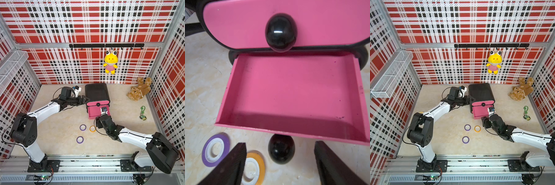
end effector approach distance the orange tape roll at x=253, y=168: 4.6 cm
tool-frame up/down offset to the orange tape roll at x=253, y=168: down 11.3 cm
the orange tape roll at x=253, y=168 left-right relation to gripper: left
